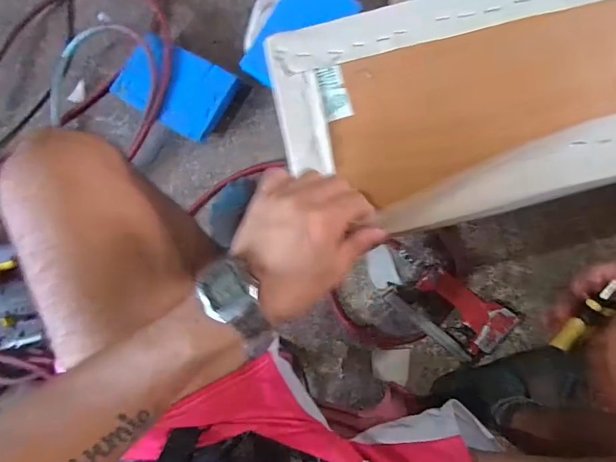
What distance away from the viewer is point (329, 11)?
28.22 inches

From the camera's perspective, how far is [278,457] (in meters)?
0.330

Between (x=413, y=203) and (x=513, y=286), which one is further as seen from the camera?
(x=513, y=286)

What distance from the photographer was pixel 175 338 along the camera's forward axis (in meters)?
0.251

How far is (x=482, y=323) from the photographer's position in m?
0.656

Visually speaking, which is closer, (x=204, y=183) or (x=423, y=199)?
(x=423, y=199)

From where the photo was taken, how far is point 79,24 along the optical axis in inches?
32.19

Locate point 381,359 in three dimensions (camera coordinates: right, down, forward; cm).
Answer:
(13.2, 23.1, 70.3)

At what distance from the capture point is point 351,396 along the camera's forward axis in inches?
27.77

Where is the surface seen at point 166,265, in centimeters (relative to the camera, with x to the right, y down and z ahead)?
(-13.2, 3.2, 36.4)

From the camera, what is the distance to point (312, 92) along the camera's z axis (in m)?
0.342

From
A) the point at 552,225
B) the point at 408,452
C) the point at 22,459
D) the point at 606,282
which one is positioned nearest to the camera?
the point at 22,459

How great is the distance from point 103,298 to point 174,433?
0.136 meters

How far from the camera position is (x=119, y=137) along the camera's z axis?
818 millimetres

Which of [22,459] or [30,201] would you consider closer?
[22,459]

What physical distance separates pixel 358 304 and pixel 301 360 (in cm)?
14.7

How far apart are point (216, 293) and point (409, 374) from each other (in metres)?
0.553

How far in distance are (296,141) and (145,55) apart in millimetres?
559

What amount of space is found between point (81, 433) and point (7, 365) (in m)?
0.656

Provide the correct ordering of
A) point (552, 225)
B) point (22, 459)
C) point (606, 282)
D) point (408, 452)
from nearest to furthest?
point (22, 459) → point (606, 282) → point (408, 452) → point (552, 225)

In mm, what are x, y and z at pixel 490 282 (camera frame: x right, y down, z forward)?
(327, 92, 702)

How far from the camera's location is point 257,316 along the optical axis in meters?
0.246

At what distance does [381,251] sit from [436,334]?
172 mm
